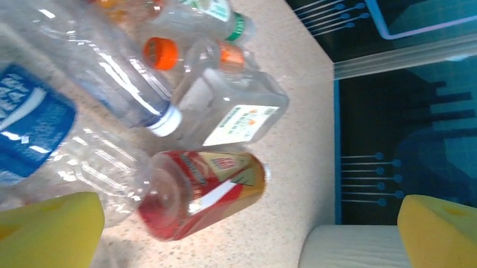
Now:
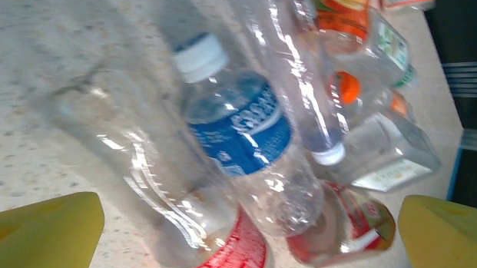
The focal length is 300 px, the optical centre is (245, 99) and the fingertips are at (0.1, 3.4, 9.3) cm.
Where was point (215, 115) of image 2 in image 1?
out of view
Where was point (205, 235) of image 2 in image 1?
out of view
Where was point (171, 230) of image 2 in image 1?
out of view
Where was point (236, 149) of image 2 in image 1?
out of view
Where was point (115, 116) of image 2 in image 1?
out of view
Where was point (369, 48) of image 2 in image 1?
[173, 6]
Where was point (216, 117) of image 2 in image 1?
out of view
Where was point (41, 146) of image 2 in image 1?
out of view
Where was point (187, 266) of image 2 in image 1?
out of view
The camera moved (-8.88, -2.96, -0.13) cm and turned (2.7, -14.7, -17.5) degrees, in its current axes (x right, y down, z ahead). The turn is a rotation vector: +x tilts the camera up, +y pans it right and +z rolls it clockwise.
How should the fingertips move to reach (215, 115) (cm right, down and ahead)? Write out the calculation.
Same point in image 1: out of view, so can't triangulate
Depth by eye ~ 18.0 cm
Right of the camera = (x - centre x) * depth / focal length = (215 - 245) * 18.0 / 300 = -1.8 cm
Down from the camera = (y - centre y) * depth / focal length = (115 - 99) * 18.0 / 300 = 1.0 cm
From the fingertips = (right, down, depth) - fingertips = (-1.8, 1.0, 18.0) - (0.1, 3.4, 9.3) = (-1.9, -2.4, 8.7) cm
Between the fingers? no
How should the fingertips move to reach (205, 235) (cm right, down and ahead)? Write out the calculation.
Same point in image 1: out of view, so can't triangulate
Depth by eye ~ 16.7 cm
Right of the camera = (x - centre x) * depth / focal length = (205 - 245) * 16.7 / 300 = -2.2 cm
Down from the camera = (y - centre y) * depth / focal length = (235 - 99) * 16.7 / 300 = 7.6 cm
From the fingertips = (right, down, depth) - fingertips = (-2.2, 7.6, 16.7) - (0.1, 3.4, 9.3) = (-2.3, 4.2, 7.4) cm
Between the fingers? no
